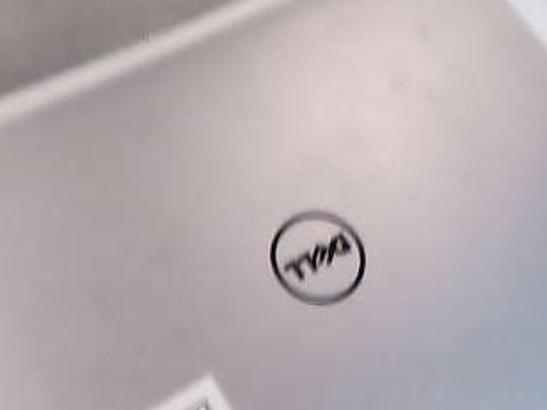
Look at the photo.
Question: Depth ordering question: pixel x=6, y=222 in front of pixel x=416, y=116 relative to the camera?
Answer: Yes

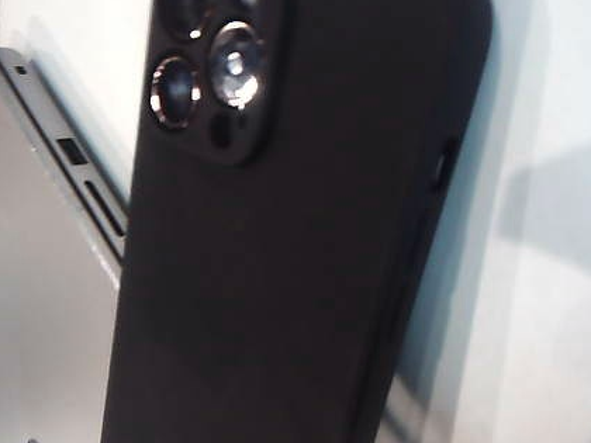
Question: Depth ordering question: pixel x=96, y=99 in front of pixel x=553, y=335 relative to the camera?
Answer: No

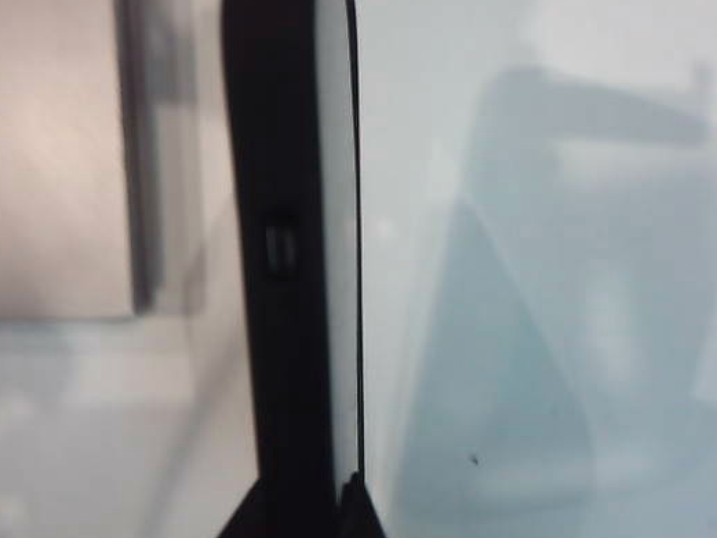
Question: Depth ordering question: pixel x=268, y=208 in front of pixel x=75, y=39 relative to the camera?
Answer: Yes

